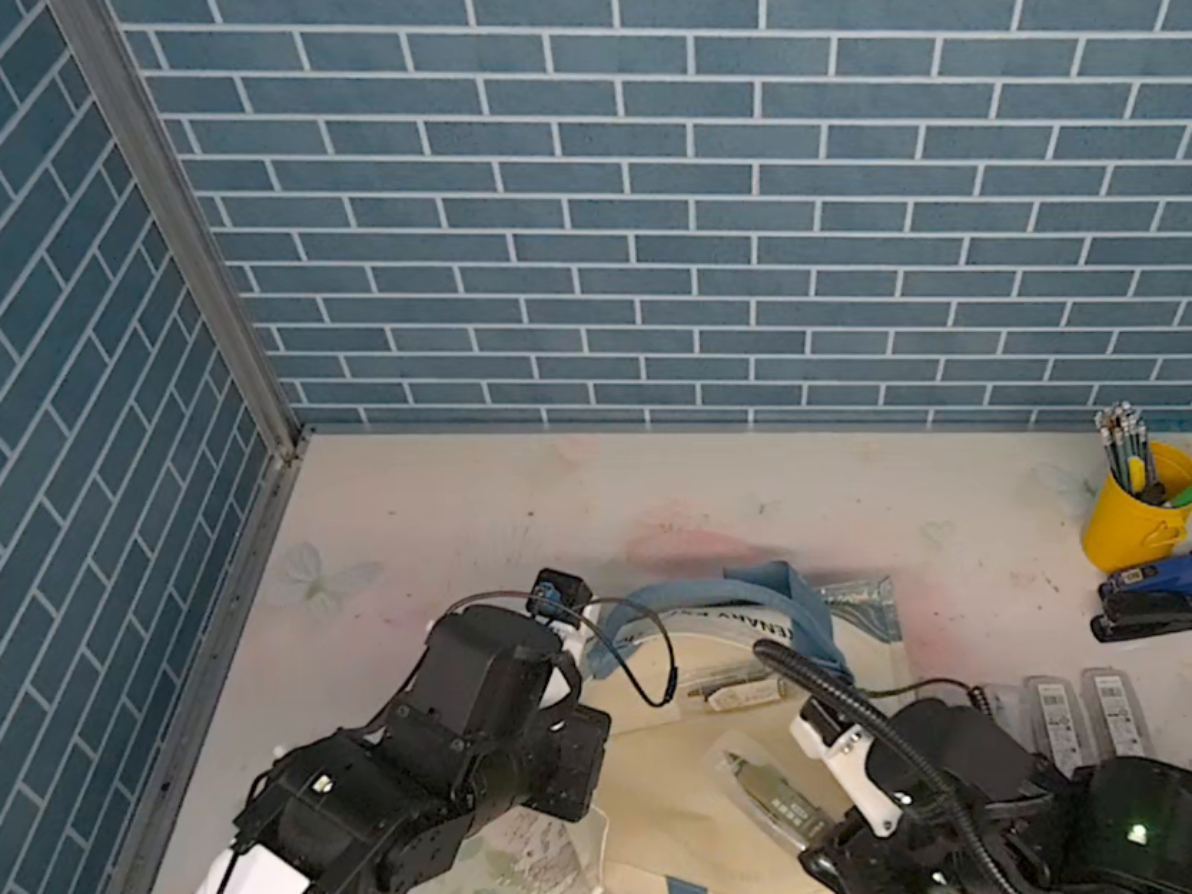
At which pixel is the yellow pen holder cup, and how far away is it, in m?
(1124, 532), 1.046 m
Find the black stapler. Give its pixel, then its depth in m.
(1126, 614), 1.048 m
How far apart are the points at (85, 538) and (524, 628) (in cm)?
56.1
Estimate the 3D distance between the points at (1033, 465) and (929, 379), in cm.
15.7
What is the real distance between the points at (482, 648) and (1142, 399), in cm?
97.6
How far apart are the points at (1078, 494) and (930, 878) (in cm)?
68.5
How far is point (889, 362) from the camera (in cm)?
121.2
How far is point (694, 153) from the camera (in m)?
1.010
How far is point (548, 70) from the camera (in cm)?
94.7
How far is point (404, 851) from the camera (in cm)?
48.8
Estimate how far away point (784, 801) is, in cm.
73.8
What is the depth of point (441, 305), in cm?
114.3
